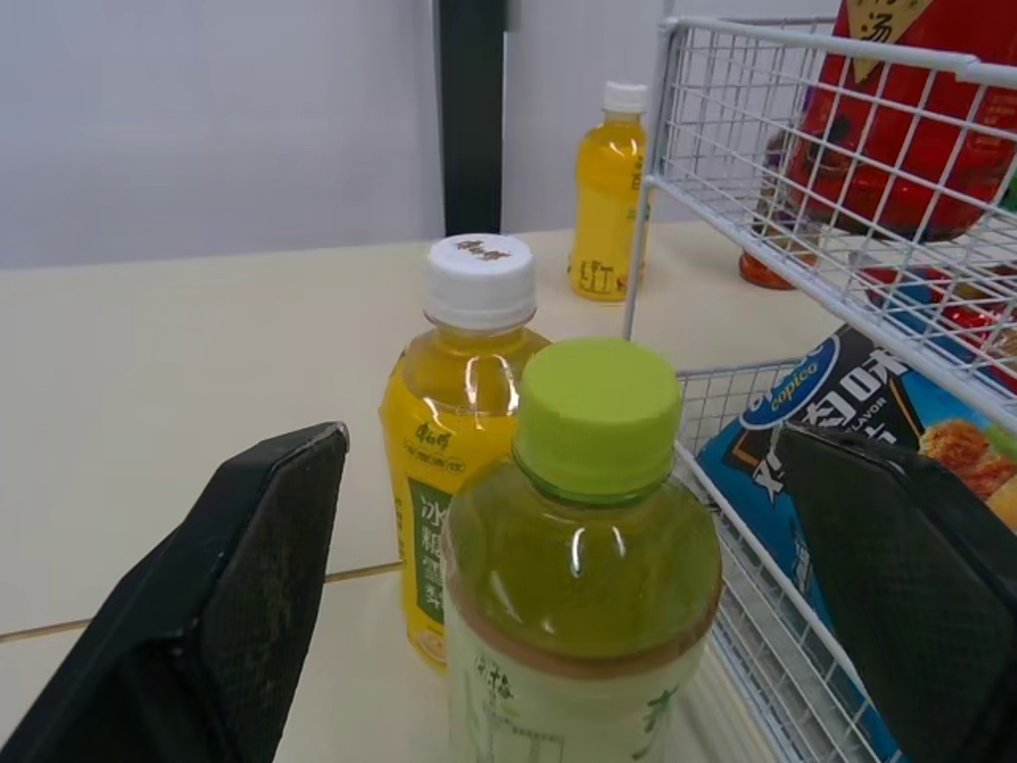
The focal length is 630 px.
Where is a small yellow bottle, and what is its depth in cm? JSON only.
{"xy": [604, 201], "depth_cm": 45.3}
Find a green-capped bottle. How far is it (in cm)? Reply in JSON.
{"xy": [582, 555], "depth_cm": 11.6}
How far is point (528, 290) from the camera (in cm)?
16.6
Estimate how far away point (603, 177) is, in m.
0.45
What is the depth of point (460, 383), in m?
0.17
